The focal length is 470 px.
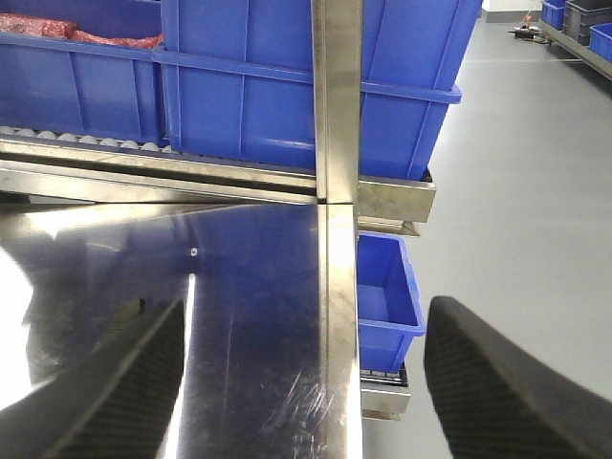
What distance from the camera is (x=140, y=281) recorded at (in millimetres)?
602

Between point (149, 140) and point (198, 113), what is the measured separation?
133mm

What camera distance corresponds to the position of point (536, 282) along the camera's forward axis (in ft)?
5.918

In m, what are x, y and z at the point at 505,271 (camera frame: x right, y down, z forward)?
(0.784, 0.225, 1.865)

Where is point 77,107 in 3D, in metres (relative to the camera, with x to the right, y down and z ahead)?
(-0.392, -0.184, 0.822)

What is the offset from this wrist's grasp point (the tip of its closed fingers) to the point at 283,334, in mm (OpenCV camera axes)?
(-24, 105, 408)

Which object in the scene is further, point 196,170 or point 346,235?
point 196,170

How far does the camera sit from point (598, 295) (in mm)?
1741

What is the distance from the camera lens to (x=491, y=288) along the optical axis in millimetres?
1783

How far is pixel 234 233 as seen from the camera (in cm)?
69.0

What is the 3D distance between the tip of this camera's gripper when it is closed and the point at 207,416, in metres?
0.374

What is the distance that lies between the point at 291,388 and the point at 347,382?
0.057m

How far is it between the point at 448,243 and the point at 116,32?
1497 mm

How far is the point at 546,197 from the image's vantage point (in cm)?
230.9

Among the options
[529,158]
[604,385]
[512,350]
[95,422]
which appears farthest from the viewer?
[529,158]

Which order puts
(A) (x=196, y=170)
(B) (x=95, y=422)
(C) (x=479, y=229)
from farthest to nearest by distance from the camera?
(C) (x=479, y=229), (A) (x=196, y=170), (B) (x=95, y=422)

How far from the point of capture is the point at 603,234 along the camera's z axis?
6.698 feet

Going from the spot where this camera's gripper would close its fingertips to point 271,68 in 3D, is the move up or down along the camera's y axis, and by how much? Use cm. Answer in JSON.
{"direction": "up", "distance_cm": 25.0}

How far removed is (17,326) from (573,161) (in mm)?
2757

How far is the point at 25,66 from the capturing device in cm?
78.4

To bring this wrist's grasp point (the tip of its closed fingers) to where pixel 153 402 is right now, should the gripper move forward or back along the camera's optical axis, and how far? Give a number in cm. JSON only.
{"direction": "back", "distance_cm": 3.0}

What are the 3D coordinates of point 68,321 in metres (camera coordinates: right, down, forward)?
(-0.270, 0.123, 0.543)

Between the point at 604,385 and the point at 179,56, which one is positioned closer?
the point at 179,56

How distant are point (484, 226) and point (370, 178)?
148.4cm

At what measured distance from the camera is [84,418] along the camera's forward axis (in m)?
0.069

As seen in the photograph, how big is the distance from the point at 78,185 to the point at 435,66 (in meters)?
0.587

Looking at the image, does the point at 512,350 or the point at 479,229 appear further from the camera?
the point at 479,229
